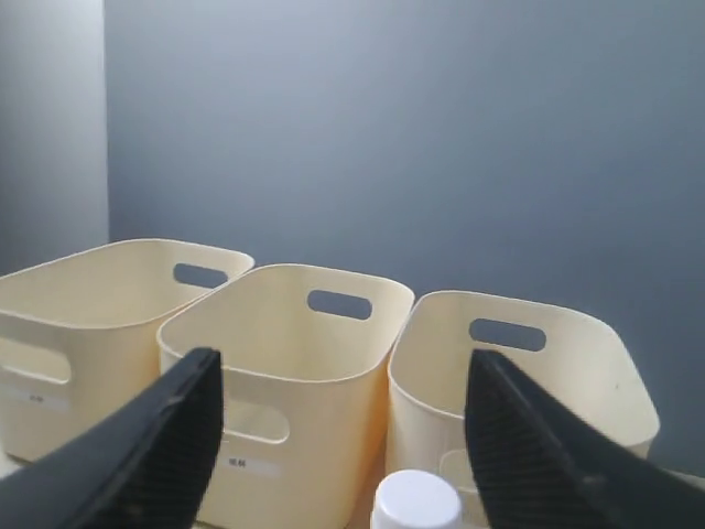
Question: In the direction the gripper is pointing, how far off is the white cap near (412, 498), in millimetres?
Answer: 88

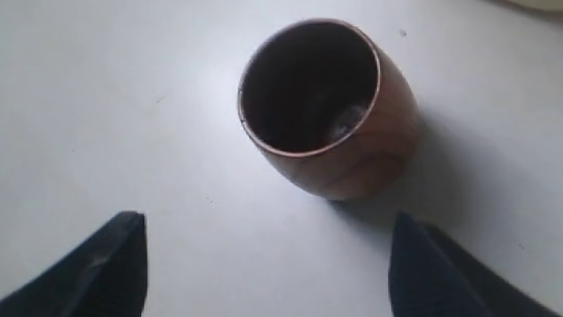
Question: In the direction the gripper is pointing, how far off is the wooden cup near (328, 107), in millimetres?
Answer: 163

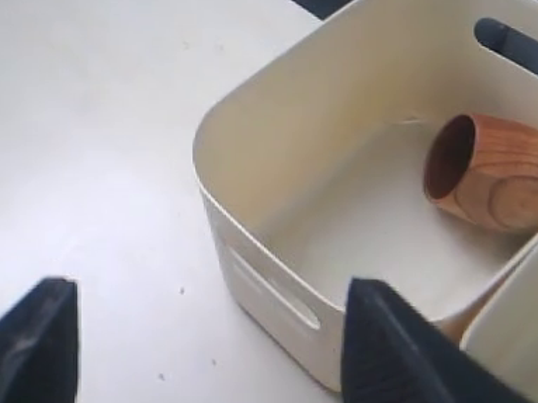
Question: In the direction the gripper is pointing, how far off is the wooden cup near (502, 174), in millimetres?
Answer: 292

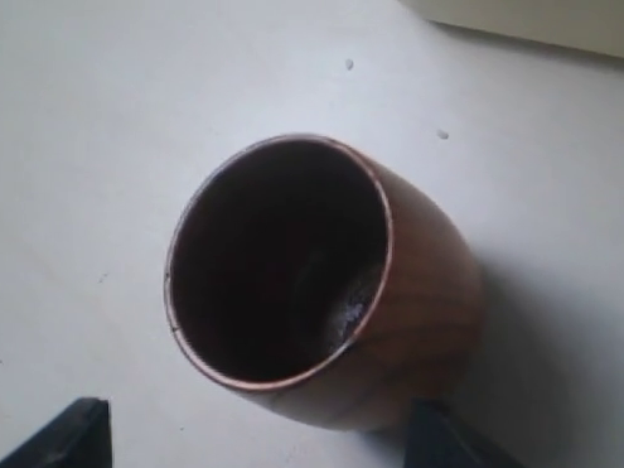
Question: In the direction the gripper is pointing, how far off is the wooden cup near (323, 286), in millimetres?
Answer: 98

